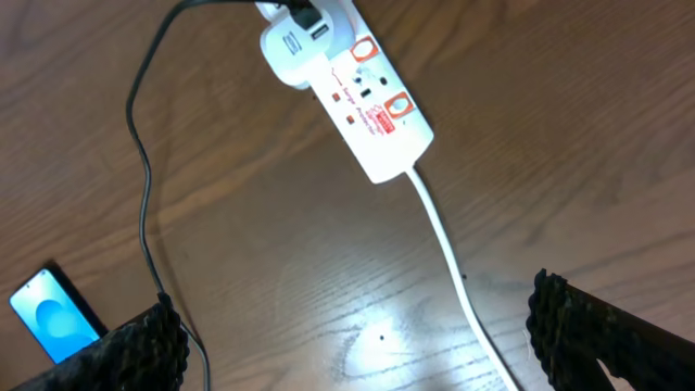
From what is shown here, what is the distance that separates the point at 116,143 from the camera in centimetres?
35.5

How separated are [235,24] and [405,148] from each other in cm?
19.5

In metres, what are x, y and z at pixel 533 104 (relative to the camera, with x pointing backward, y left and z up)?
(-0.295, -0.160, 0.075)

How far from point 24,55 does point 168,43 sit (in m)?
0.161

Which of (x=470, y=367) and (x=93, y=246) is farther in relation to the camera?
(x=93, y=246)

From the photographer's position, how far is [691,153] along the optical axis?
28.3 cm

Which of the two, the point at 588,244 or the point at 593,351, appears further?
the point at 588,244

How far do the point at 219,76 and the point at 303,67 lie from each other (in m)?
0.113

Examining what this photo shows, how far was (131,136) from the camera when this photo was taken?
1.151ft

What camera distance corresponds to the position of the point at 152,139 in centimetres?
34.9

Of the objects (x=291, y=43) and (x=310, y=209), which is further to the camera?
(x=310, y=209)

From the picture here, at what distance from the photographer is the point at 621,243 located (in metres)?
0.299

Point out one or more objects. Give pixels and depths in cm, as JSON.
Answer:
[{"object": "strip", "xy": [358, 89], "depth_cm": 28.8}]

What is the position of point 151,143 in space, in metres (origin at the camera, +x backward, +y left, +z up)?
(-0.350, 0.193, 0.050)

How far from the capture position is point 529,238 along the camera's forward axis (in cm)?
30.9

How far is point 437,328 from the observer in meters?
0.333

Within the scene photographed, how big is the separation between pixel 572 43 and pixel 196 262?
1.301ft

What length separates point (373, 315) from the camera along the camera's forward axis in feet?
1.116
